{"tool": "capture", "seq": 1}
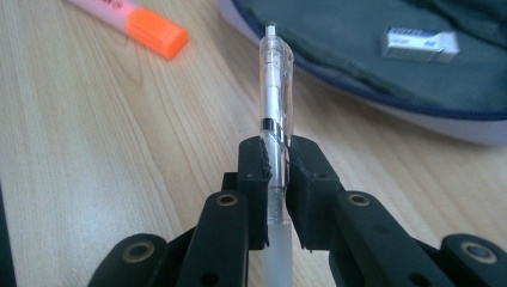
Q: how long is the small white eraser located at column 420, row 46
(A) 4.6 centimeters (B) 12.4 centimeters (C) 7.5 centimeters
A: A
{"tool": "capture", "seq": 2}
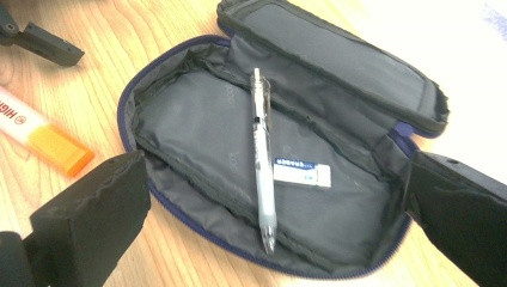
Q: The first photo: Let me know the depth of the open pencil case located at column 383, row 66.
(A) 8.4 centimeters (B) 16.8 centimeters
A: B
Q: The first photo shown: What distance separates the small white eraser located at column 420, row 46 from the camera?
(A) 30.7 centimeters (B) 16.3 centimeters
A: B
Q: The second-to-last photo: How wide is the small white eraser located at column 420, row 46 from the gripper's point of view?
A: 2.0 centimeters
